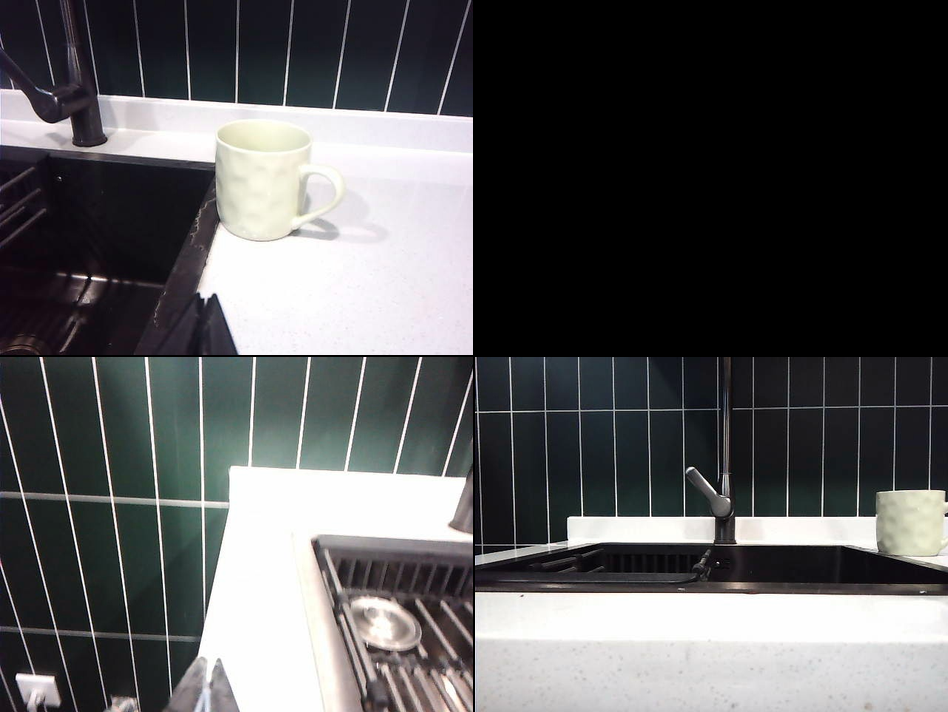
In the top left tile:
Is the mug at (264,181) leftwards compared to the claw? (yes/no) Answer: No.
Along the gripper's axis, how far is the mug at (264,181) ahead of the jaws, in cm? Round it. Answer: 17 centimeters.
